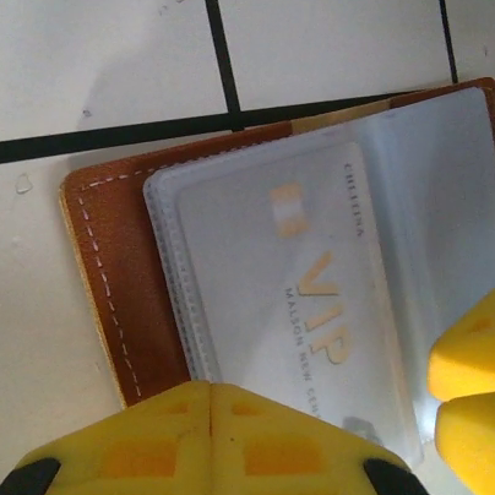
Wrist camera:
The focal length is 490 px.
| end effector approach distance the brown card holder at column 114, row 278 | 0.4 inches |
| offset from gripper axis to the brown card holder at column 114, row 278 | left 0.7 inches and up 0.9 inches |
